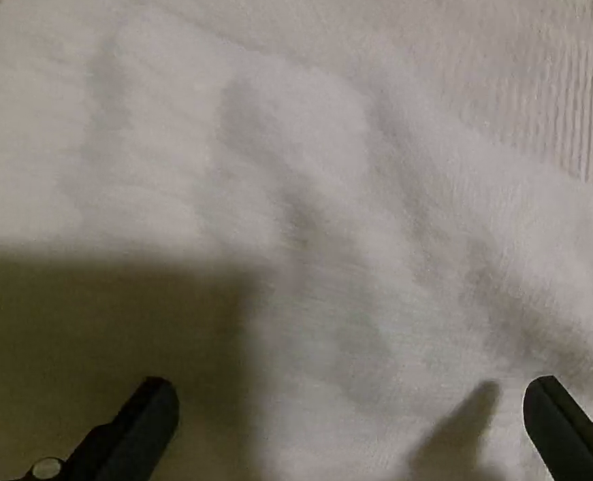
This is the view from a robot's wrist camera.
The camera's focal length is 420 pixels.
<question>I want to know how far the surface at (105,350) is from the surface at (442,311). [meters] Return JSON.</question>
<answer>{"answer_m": 0.106}</answer>
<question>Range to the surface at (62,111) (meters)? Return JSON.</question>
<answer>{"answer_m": 0.129}</answer>
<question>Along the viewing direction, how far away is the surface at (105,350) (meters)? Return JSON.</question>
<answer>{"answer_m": 0.118}</answer>
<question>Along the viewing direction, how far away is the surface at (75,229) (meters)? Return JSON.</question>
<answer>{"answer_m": 0.123}</answer>
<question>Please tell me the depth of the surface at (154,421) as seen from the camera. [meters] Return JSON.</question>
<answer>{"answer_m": 0.097}</answer>
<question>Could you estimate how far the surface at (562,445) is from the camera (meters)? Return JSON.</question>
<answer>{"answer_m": 0.075}</answer>
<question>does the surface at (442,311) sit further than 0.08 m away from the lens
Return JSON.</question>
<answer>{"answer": true}</answer>
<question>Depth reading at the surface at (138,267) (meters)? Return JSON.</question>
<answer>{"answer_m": 0.122}</answer>
